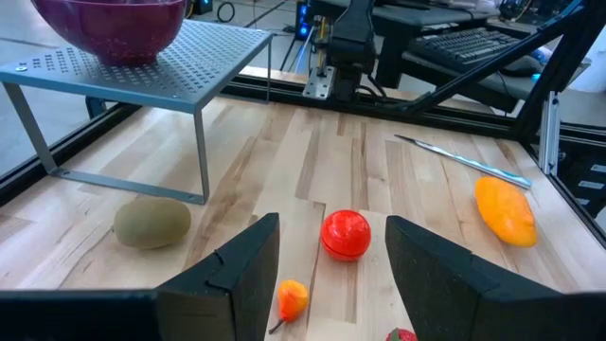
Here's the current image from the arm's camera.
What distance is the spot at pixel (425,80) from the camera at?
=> The spot at pixel (425,80) sits about 80 cm away.
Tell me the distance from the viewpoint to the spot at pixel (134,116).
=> Roughly 53 cm.
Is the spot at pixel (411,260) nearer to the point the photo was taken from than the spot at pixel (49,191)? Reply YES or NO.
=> YES
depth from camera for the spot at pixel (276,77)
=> Estimated at 73 cm.
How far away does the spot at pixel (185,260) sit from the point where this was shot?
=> About 31 cm.
